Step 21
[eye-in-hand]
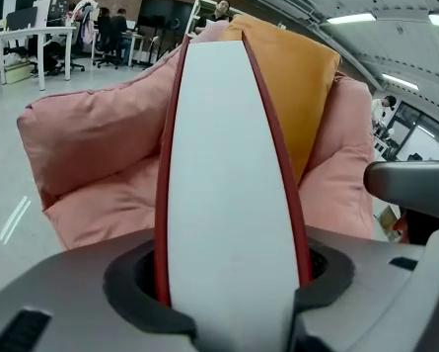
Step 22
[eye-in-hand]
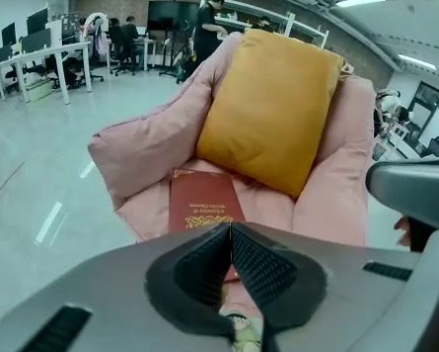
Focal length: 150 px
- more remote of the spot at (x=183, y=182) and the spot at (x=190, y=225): the spot at (x=183, y=182)
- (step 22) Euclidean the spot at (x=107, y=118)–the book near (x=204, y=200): 165.7 cm
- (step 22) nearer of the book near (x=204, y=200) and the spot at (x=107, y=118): the book near (x=204, y=200)
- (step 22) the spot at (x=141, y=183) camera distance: 34.1 cm
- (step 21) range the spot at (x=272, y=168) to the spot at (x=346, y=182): 30.1 cm
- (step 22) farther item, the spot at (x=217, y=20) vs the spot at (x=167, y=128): the spot at (x=217, y=20)
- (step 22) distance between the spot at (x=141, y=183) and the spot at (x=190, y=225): 15.4 cm
